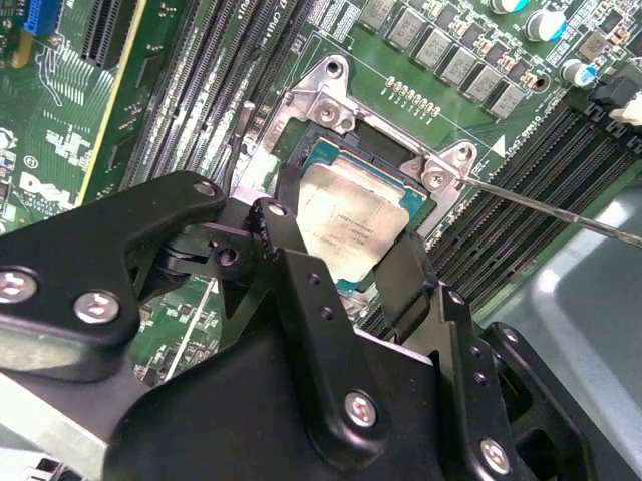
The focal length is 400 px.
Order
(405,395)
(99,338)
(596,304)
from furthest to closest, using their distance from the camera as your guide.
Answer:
(596,304) → (405,395) → (99,338)

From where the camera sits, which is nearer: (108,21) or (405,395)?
(405,395)

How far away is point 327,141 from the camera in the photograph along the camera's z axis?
0.140m

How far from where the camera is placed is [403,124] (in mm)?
143

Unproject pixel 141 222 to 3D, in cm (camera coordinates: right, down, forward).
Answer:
(-3.8, -0.3, 8.4)

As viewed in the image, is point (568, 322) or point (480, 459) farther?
point (568, 322)

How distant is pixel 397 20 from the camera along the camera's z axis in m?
0.120

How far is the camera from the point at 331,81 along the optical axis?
134 mm

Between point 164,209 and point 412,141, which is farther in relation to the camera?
point 412,141

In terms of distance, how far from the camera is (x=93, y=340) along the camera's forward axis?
2.26 inches

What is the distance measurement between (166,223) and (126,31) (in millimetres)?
77

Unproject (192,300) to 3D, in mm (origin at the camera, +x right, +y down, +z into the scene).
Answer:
(-60, 30, 188)

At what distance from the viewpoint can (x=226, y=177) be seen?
15.3 centimetres

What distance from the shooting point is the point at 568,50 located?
0.129 m

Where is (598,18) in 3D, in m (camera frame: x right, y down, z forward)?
(0.088, -0.069, 0.124)

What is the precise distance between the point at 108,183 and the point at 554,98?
0.158m

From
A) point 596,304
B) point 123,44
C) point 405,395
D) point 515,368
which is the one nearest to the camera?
point 405,395

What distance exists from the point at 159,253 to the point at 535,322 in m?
0.151

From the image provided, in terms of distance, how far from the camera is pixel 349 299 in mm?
182

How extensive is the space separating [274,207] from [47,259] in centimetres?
6.2

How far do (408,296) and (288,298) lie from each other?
0.061 meters

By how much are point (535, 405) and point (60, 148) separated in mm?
178

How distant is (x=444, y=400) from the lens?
82 millimetres
